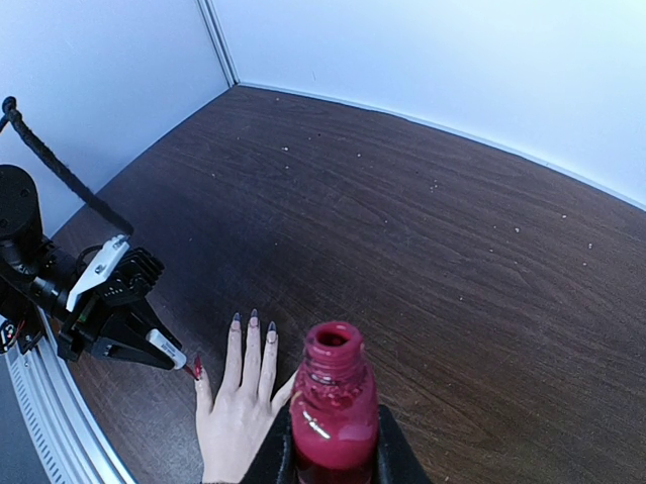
Q: Given 20 cm, is the spot at (493, 430) nearer the camera than that? (Y/N)
A: N
Q: Give me the range from the camera to the spot at (346, 27).
A: about 56.3 cm
Q: Which of the two, the spot at (241, 451) or the spot at (350, 195), is further from the camera?
A: the spot at (350, 195)
Q: depth from camera for the spot at (88, 29)
A: about 52.6 cm
Q: What's the z-distance of the spot at (439, 455) from the camera?
A: about 27.2 cm
Q: Estimate the camera's range to the spot at (566, 359).
A: about 29.6 cm
